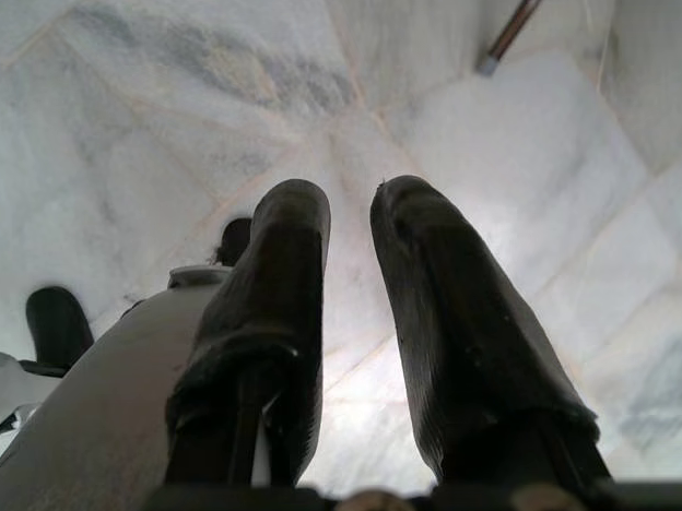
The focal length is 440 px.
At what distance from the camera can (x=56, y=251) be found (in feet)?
1.95

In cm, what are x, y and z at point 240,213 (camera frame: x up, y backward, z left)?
(5.8, -61.1, 13.9)

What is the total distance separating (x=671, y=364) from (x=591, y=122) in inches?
16.68

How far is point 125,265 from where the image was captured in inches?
23.80

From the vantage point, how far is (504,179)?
650mm

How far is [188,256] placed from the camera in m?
0.61

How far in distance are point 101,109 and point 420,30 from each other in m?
0.45

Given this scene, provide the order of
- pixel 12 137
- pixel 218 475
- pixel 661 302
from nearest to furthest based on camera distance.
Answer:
pixel 218 475, pixel 12 137, pixel 661 302

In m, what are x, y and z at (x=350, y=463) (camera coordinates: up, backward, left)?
(-0.317, -0.670, -0.014)

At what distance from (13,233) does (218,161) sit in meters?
0.29

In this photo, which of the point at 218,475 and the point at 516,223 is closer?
the point at 218,475

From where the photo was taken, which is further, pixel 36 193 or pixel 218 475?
pixel 36 193

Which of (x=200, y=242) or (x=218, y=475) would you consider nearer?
(x=218, y=475)

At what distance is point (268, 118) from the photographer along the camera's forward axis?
1.969 ft

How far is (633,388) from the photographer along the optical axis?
72.6cm

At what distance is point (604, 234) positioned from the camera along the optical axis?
681 mm

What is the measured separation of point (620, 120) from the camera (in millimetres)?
663

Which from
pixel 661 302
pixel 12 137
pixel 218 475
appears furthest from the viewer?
pixel 661 302

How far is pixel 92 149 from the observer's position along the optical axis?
58.3cm

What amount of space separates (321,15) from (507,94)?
28.7 cm

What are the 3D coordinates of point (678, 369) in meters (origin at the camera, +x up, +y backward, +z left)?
(-0.191, -0.730, -0.562)

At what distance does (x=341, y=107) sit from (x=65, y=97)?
36.4 cm

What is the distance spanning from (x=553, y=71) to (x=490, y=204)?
0.710ft
